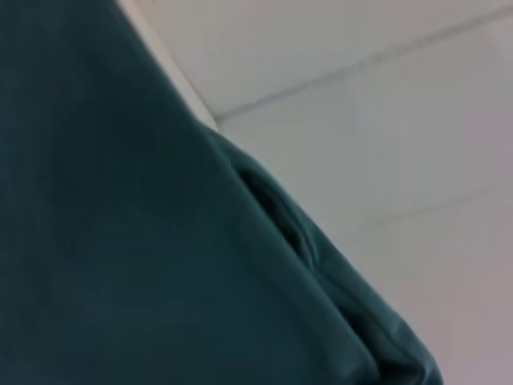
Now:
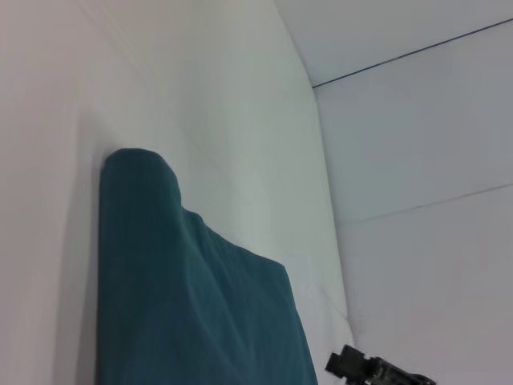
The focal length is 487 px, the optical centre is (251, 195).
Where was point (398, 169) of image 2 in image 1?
[297, 201]
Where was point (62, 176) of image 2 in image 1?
out of view
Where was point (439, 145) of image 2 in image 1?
[335, 174]
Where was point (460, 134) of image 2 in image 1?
[355, 162]
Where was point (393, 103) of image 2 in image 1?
[290, 130]
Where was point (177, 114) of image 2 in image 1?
out of view
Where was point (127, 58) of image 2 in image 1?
out of view
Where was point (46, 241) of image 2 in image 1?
out of view
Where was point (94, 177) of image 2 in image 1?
out of view
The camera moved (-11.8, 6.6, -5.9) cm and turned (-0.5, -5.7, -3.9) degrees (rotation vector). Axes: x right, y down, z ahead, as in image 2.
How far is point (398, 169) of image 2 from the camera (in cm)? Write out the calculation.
Match in image 1: (297, 201)
Lens distortion: small
With the camera's turn undone = (297, 201) rotated by (0.5, 5.7, 3.9) degrees = (346, 202)
Disparity in x = 346 − 398 = -52 px
Pixels from centre = 346 − 251 = 95 px
Depth = (focal length × move right − pixels from centre × move ahead) / disparity = (487 × (-11.8) − 95 × (-5.9)) / (-52) = (-5746.6 − (-560.5)) / (-52) = -5186.1 / (-52) = 99.7 cm
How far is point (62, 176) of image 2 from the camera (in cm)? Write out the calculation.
Match in image 1: out of view, so can't triangulate
Depth ≈ 26.7 cm
